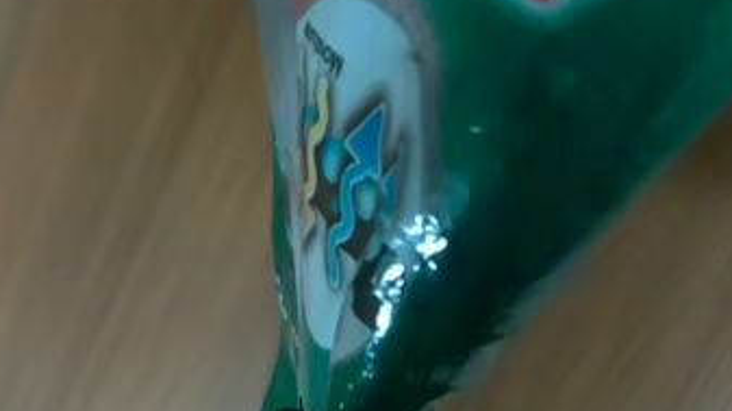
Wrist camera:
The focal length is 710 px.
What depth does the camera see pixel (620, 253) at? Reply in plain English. From the viewpoint of this photo, pixel (620, 253) is 22.5 centimetres away.
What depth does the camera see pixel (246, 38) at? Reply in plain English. From the viewpoint of this photo, pixel (246, 38) is 29.0 centimetres away.
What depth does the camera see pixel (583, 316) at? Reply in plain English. From the viewpoint of this photo, pixel (583, 316) is 23.0 centimetres away.
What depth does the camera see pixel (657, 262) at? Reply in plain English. From the viewpoint of this photo, pixel (657, 262) is 22.0 centimetres away.
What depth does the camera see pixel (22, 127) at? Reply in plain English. From the viewpoint of this photo, pixel (22, 127) is 35.5 centimetres away.
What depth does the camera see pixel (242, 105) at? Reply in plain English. From the viewpoint of this photo, pixel (242, 105) is 29.1 centimetres away.
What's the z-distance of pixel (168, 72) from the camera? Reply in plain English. The depth of pixel (168, 72) is 30.9 centimetres.
